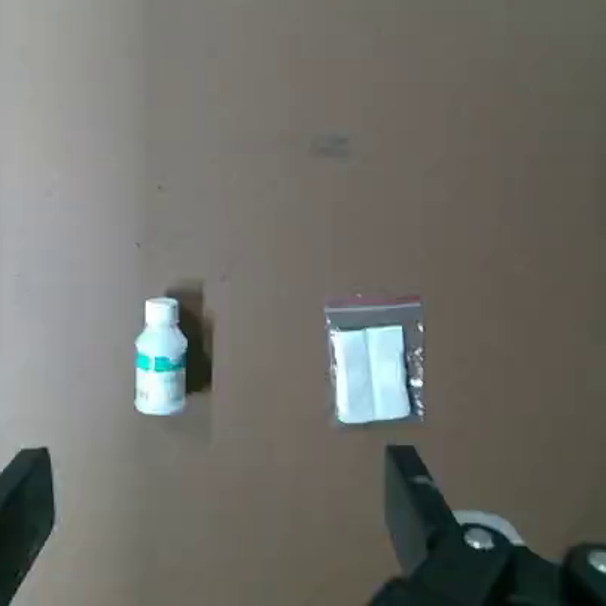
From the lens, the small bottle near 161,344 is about 0.51 meters away.
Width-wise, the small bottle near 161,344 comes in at 0.04 meters.
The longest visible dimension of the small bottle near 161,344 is 0.10 meters.
